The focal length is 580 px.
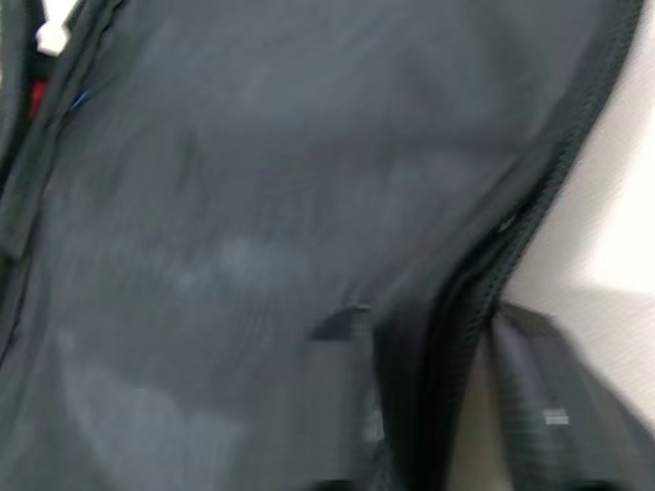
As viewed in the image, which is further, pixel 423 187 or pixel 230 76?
pixel 230 76

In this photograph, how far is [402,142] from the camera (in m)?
0.115

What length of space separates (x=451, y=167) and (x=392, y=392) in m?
0.043

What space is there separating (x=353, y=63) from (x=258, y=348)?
0.065m

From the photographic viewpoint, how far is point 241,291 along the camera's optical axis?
120 mm

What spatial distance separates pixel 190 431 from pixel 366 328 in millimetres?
52

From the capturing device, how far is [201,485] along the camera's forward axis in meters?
0.108

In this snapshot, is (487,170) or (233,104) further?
(233,104)

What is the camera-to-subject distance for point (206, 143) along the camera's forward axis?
139 mm

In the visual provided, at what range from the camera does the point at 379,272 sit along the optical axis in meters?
0.104

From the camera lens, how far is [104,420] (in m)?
0.120

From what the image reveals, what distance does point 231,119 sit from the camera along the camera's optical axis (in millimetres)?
138

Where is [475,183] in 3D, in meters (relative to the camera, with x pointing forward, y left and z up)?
(0.101, -0.026, 0.011)

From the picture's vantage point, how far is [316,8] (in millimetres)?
139

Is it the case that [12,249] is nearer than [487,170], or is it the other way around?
[487,170]

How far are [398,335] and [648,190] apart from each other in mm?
61

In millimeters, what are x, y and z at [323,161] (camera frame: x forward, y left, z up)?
(123, 1, 18)

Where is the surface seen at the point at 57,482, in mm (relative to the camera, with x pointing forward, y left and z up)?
(118, 55, -48)

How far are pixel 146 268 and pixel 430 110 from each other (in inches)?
2.81

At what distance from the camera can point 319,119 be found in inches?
4.99

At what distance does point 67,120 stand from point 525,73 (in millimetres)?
119
